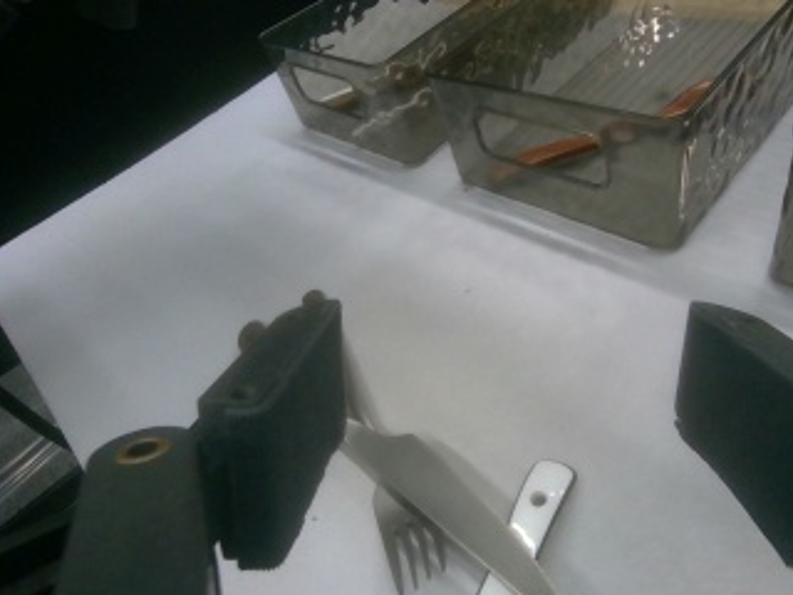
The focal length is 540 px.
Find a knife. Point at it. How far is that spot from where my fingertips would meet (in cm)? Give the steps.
Where the fingertips would meet: at (505, 329), depth ≈ 11.2 cm
Knife: at (400, 462), depth ≈ 21.9 cm
Ahead = object depth - fingertip depth = 21.9 - 11.2 = 10.7 cm
Right of the fingertips ≈ -3.4 cm
Down from the fingertips ≈ 6.0 cm
Distance = sqrt(ahead^2 + right^2 + down^2) = sqrt(10.7^2 + (-3.4)^2 + 6.0^2) = 12.7 cm
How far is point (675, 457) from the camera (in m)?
0.20
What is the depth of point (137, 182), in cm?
47.4
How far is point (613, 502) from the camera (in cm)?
20.0
